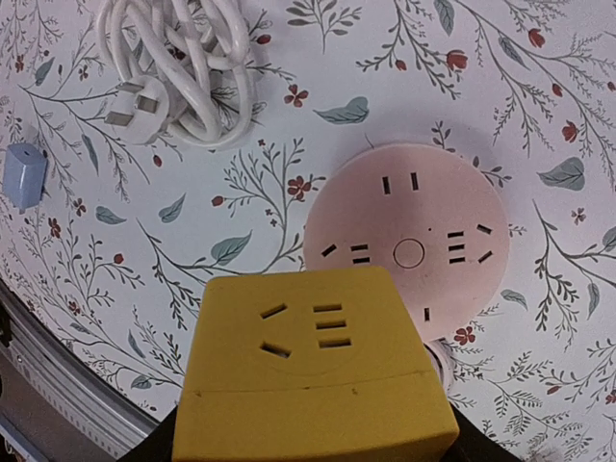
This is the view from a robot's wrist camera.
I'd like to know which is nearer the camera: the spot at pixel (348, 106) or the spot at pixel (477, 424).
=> I'd say the spot at pixel (348, 106).
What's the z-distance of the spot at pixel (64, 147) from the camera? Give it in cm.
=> The spot at pixel (64, 147) sits about 20.4 cm away.
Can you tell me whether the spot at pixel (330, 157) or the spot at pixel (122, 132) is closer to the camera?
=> The spot at pixel (122, 132).
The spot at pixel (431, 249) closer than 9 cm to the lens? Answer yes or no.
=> No
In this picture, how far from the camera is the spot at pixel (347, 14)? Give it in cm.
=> It's about 14.8 cm away.
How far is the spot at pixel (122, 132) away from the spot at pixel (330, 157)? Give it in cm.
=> ~10.8 cm
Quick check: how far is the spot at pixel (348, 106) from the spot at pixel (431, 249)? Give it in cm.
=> Approximately 8.3 cm.
